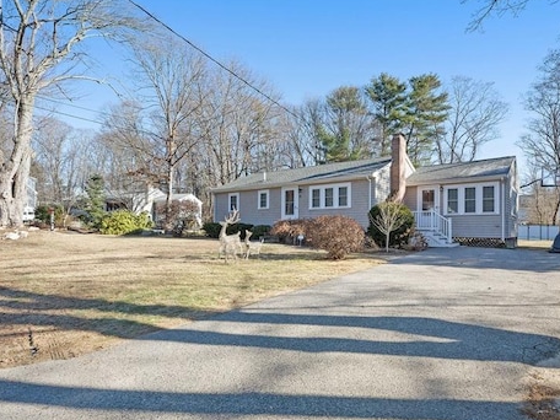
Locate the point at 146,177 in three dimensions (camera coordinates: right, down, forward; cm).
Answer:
(-1012, -246, 3113)

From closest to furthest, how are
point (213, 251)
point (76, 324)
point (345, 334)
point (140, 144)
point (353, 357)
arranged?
point (353, 357), point (345, 334), point (76, 324), point (213, 251), point (140, 144)

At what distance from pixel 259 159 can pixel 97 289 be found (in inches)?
1314

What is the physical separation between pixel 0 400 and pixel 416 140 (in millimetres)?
35703

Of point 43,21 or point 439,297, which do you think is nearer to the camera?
point 439,297

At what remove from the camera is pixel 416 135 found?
3486 cm

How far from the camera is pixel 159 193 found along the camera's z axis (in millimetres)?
43616

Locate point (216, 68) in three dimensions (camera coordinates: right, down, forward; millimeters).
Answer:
(-5293, -12063, 34530)

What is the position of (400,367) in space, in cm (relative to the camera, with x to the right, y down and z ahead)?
(109, 142, 342)

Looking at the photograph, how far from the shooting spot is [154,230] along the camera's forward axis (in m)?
29.0

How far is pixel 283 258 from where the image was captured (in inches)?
483

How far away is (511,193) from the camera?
664 inches

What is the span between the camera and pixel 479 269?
9291 millimetres

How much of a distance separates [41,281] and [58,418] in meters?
6.30

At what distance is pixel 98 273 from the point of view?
938 cm

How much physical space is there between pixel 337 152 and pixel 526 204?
83.3ft

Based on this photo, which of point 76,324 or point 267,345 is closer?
point 267,345

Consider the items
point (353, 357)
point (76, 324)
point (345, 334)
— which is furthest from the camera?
point (76, 324)

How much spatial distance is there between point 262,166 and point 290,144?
380cm

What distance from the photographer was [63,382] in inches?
137

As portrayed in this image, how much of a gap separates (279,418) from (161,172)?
31.4m

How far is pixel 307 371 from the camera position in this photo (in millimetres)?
3418

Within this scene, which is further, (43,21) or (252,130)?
(252,130)
